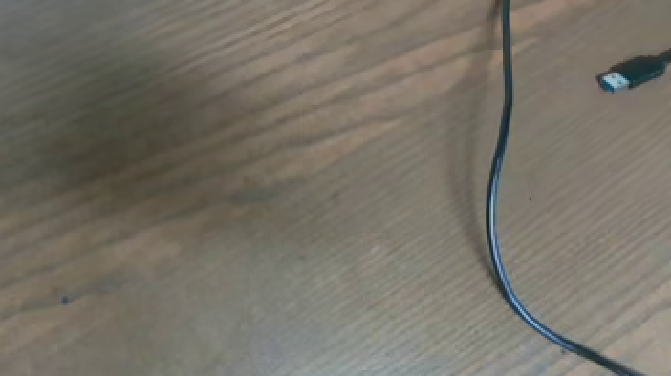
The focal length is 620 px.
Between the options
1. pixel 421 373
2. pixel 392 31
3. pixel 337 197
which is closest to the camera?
pixel 421 373

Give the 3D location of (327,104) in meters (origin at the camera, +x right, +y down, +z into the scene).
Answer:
(-0.004, -0.047, 0.349)

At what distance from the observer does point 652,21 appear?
15.41 inches

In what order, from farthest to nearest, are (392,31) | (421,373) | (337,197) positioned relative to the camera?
(392,31) > (337,197) > (421,373)

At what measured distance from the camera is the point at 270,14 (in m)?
0.361

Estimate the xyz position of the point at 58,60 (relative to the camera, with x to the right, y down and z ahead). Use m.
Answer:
(-0.146, -0.068, 0.339)

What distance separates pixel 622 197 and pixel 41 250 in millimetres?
316

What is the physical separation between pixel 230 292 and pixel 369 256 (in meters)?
0.074

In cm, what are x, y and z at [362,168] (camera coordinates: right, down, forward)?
(1.5, -1.0, 34.1)

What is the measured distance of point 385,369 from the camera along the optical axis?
0.311 meters

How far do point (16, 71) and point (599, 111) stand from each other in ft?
1.076

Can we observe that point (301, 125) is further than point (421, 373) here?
Yes

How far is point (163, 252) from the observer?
31.6 centimetres

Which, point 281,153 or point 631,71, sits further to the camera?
point 631,71

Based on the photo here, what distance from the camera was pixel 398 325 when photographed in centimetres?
31.9

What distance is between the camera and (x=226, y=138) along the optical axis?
0.337 meters

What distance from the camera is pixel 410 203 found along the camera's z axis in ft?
1.109

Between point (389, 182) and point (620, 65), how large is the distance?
16.9cm

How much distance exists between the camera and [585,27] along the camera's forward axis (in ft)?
1.260

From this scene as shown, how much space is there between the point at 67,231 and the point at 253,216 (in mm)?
91

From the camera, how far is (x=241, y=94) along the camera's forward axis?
34.5 centimetres

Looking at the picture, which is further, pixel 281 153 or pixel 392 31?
pixel 392 31

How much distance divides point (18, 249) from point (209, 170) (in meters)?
0.099
